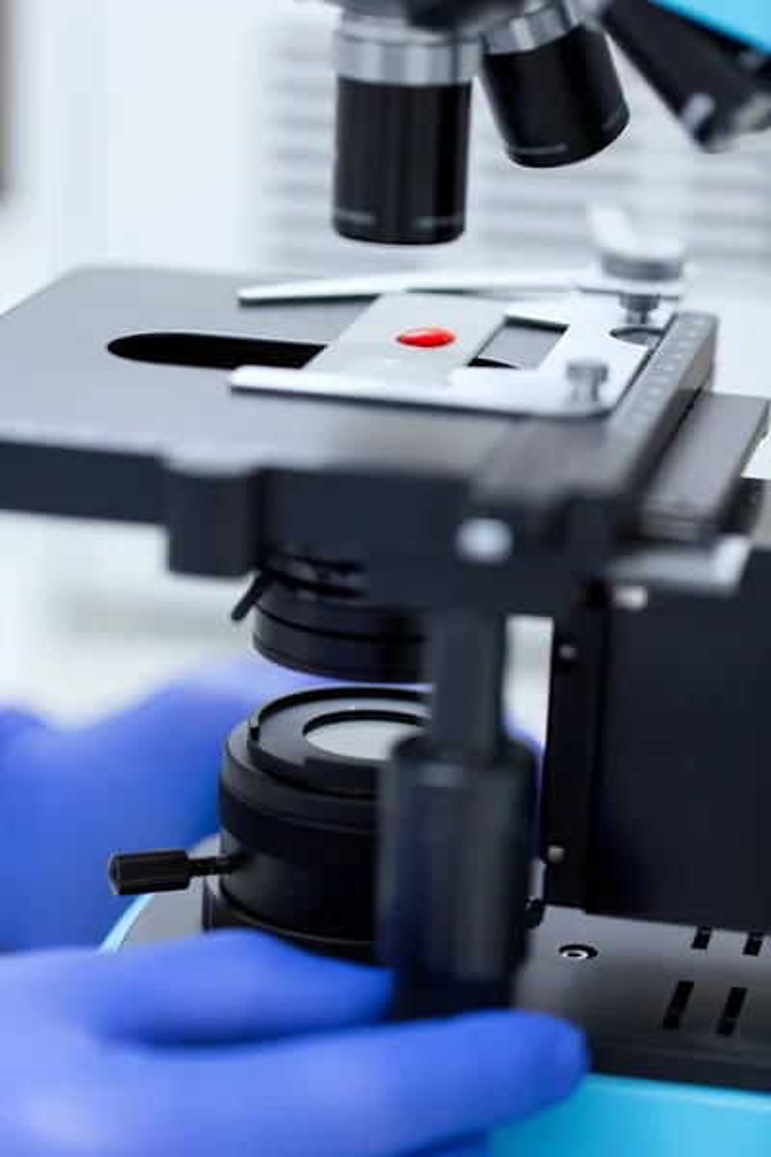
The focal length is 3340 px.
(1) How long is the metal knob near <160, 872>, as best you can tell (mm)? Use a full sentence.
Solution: Judging from the image, the metal knob near <160, 872> is about 27 mm long.
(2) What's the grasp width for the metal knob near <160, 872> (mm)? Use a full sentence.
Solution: For the metal knob near <160, 872>, the width is 9 mm.
